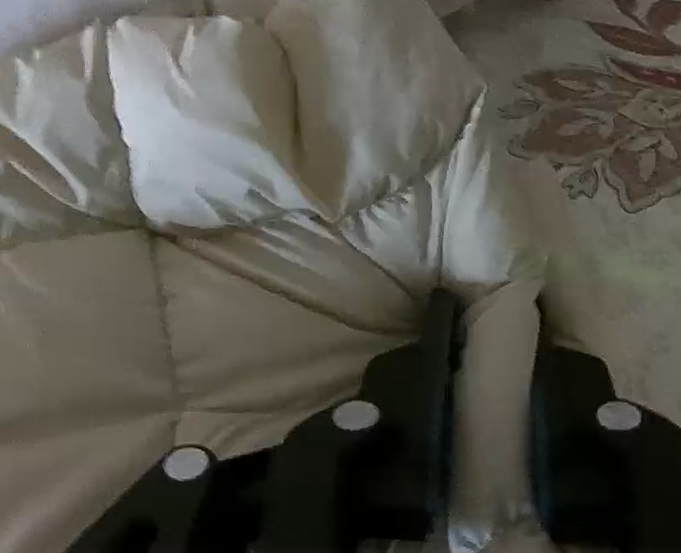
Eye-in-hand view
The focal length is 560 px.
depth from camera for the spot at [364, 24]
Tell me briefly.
Roughly 4.2 in from the viewpoint.
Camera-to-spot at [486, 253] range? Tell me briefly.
4.6 in or so.
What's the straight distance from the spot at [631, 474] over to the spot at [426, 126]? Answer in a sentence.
I'd say 3.1 in.
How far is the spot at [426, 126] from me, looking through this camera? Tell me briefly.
About 4.4 in.
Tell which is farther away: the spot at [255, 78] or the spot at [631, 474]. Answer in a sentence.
The spot at [255, 78] is deeper.
